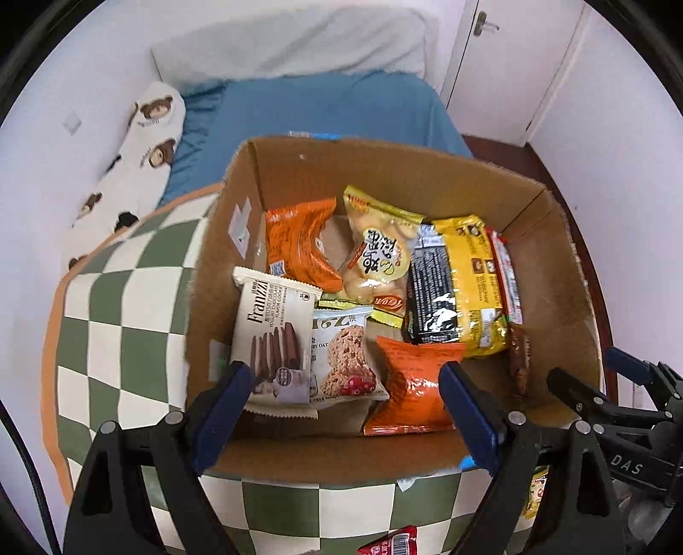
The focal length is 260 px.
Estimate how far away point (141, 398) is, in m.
0.194
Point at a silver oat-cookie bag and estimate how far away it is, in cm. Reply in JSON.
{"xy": [342, 374], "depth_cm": 19.2}
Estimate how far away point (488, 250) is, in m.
0.246
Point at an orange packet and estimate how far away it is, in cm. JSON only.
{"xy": [295, 247], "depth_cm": 22.6}
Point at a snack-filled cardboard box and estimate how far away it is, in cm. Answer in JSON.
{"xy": [273, 172], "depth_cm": 22.0}
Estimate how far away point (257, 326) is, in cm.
18.1
